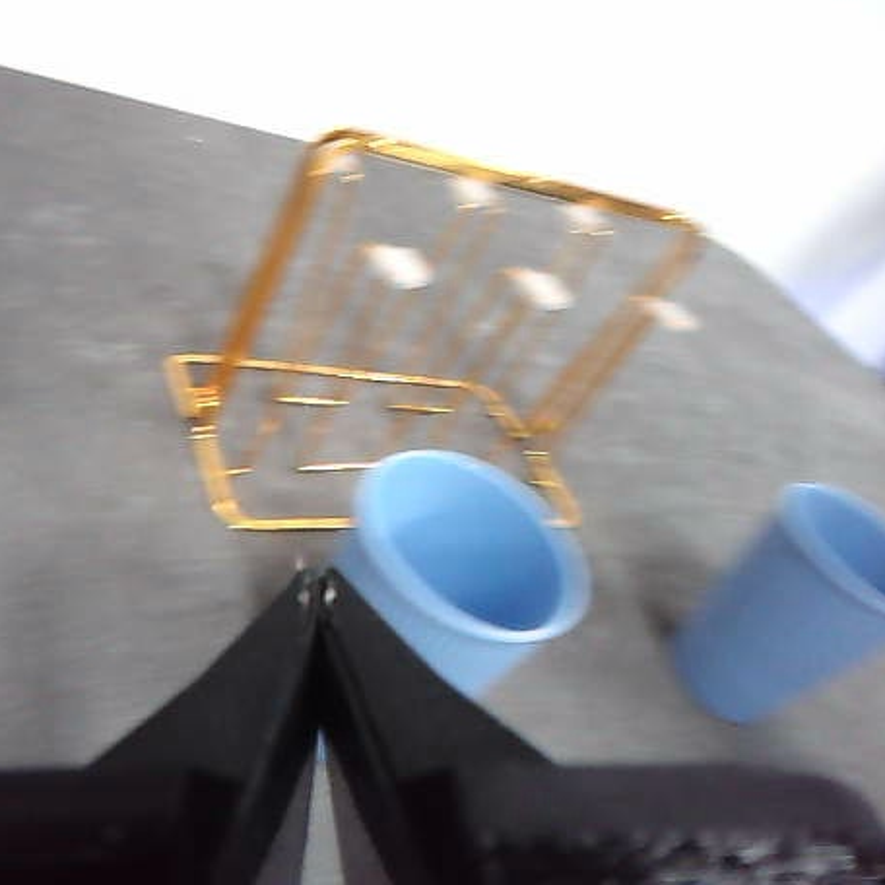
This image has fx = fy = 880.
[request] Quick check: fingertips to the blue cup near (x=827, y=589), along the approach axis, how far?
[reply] 22.6 centimetres
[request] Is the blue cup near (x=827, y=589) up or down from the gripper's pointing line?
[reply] down
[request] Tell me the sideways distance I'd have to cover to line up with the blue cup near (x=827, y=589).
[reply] right: 22.5 centimetres
